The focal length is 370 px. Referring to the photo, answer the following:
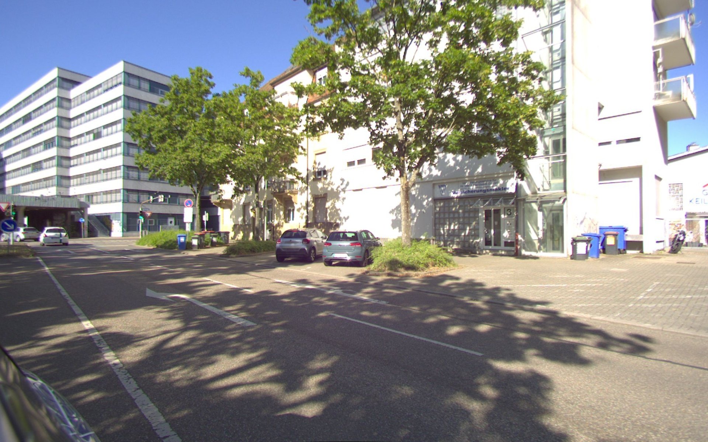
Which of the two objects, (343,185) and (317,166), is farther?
(317,166)

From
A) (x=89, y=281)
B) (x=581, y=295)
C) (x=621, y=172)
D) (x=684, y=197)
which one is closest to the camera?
(x=581, y=295)

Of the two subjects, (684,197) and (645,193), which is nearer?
(645,193)

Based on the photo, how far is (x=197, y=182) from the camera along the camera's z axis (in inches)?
1147

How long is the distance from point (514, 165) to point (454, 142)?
546 cm

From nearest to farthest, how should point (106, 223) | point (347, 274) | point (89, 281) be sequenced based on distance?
point (89, 281) → point (347, 274) → point (106, 223)

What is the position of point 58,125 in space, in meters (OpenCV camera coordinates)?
(-56.51, -17.91, 71.77)

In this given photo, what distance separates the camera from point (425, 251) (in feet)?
44.2

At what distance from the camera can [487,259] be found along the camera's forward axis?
16087 mm

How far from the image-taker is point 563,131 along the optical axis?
58.2ft

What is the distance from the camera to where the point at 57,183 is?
71546 mm

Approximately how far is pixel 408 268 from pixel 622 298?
584 cm

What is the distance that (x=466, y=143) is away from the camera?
13.2 m

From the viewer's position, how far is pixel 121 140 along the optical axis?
60.6 metres

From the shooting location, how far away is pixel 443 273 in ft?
40.4

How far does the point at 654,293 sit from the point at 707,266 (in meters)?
6.26

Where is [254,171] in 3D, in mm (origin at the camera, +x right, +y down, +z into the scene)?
(-6014, -2976, 23518)

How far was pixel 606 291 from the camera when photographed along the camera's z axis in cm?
892

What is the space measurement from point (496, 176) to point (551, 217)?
3183 mm

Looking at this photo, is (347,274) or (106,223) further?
(106,223)

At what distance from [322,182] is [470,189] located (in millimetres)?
12297

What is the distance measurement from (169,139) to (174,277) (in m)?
20.8

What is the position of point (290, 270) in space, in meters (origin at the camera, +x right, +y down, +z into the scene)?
(-2.19, 1.89, 13.96)
